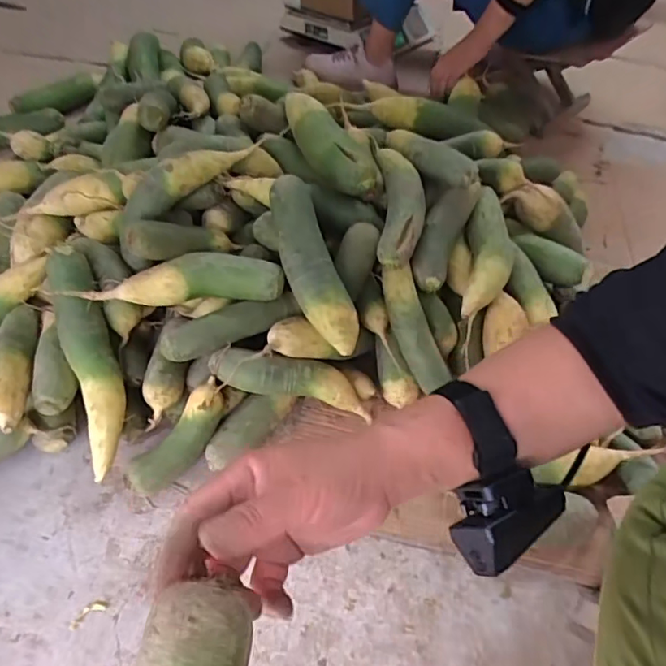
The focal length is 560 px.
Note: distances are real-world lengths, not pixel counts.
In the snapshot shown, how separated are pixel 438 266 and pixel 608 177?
0.668 m

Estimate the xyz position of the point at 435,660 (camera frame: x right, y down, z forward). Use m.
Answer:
(0.110, 0.350, 0.609)

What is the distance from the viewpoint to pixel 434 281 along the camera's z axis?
2.551 ft

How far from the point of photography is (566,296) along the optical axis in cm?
89.7

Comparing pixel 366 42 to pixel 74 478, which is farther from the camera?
pixel 366 42

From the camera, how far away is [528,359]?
1.159ft

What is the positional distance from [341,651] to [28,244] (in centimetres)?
70.4

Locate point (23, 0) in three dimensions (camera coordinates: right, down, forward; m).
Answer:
(-1.023, -1.101, 1.839)

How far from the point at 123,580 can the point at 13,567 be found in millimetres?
130

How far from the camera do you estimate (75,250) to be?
2.371 ft

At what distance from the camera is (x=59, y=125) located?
47.54 inches

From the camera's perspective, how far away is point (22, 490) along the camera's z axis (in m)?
0.717

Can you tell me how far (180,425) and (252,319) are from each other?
0.542 ft

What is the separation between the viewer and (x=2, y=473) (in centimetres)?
72.8

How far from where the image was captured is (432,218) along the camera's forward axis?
0.812 m

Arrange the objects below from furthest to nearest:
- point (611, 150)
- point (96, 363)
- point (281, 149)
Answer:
1. point (611, 150)
2. point (281, 149)
3. point (96, 363)

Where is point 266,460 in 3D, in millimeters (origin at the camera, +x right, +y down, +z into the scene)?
(-36, 69, 303)

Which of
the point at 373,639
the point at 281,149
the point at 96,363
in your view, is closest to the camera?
the point at 373,639

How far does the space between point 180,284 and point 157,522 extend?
0.983 ft

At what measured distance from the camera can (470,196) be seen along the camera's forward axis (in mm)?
814

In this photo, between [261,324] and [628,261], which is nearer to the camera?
[261,324]

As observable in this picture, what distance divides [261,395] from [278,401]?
0.027 meters

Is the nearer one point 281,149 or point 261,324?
point 261,324
